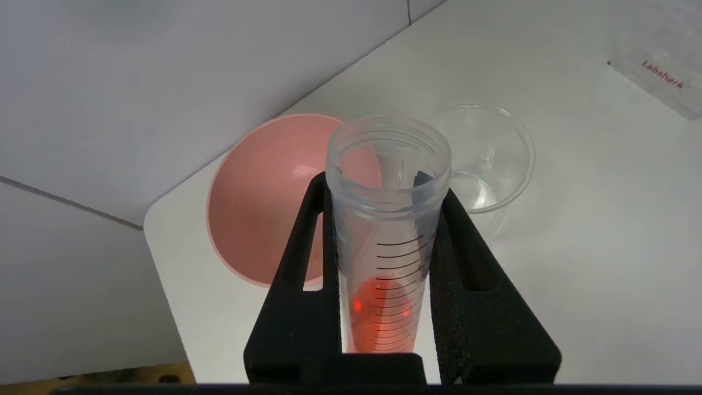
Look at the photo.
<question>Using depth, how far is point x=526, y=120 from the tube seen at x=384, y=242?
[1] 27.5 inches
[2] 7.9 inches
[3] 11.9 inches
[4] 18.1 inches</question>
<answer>3</answer>
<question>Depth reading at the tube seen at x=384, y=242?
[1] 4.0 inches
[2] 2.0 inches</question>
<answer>1</answer>
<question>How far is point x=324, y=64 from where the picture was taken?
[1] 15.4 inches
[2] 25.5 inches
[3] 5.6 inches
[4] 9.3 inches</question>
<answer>1</answer>
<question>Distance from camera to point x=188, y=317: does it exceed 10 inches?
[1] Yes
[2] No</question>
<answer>1</answer>
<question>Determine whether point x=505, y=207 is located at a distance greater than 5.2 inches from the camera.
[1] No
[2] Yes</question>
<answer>2</answer>
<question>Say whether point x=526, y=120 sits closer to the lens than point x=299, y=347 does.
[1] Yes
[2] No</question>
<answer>2</answer>
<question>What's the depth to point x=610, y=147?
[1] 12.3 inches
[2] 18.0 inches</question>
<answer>1</answer>
